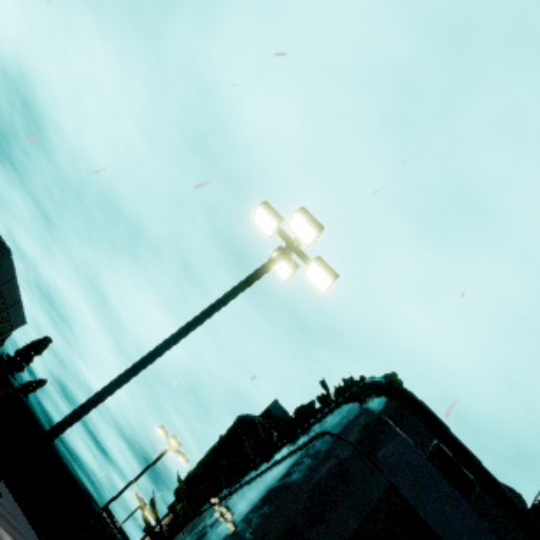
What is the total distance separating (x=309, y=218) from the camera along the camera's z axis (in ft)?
39.6

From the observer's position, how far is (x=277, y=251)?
44.7 feet

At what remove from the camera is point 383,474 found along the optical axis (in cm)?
138

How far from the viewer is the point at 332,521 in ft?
4.30

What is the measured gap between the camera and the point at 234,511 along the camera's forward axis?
1.78m

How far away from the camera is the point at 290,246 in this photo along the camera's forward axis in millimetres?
12990

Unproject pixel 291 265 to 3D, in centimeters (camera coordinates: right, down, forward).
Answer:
(49, -24, 1355)

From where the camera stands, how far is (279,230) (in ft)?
43.1

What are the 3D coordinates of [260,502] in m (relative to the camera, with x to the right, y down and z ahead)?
(-0.03, 0.51, 1.40)

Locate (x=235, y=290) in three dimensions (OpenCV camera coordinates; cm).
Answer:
(-76, 30, 1215)

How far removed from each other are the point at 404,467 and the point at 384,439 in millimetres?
68

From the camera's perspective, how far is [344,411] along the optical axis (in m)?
1.52

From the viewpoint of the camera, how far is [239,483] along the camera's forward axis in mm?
2453
